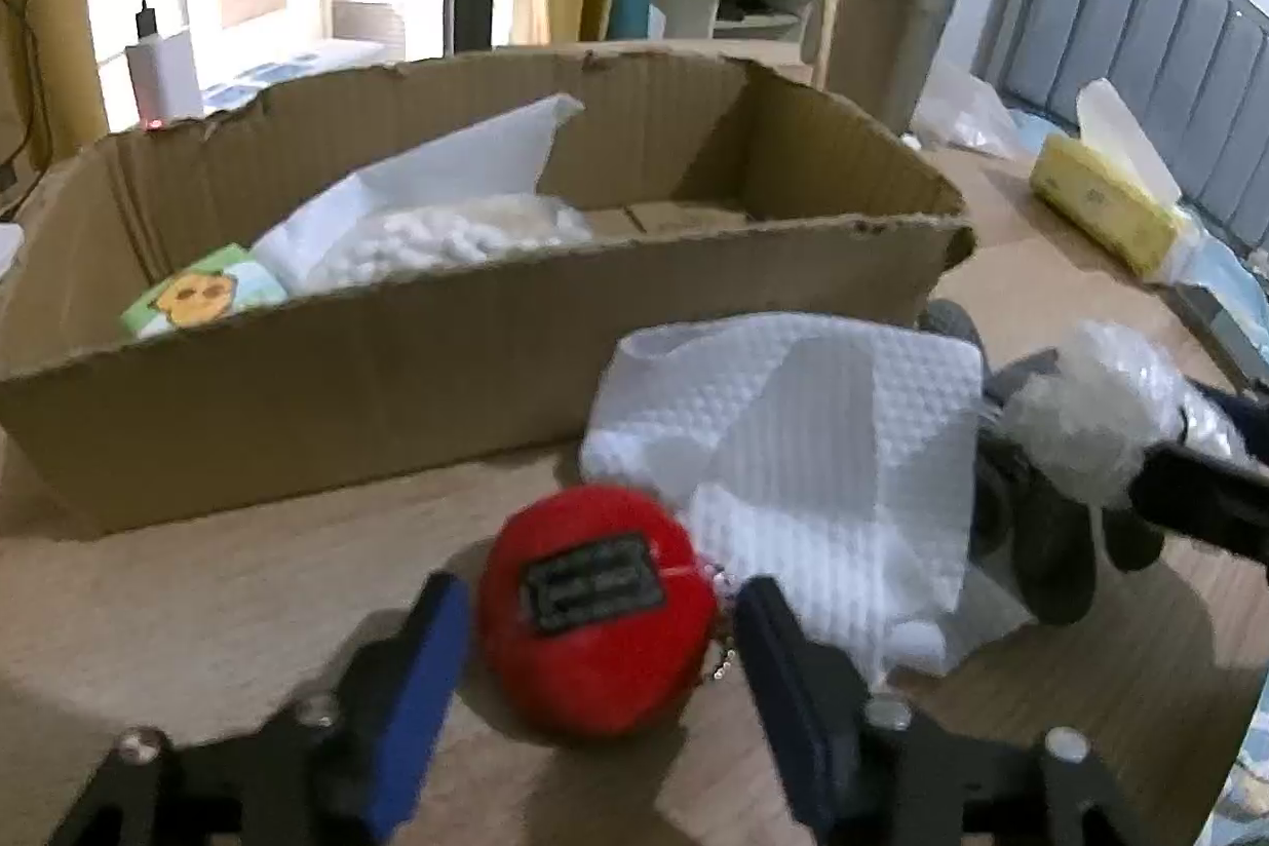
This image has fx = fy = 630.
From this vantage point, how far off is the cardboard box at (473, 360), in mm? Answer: 128mm
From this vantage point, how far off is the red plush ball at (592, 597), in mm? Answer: 112mm
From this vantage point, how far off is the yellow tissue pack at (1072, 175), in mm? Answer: 307mm
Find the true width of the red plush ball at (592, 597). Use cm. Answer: 4.5cm
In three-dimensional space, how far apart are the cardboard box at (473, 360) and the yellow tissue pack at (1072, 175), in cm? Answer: 42.0cm
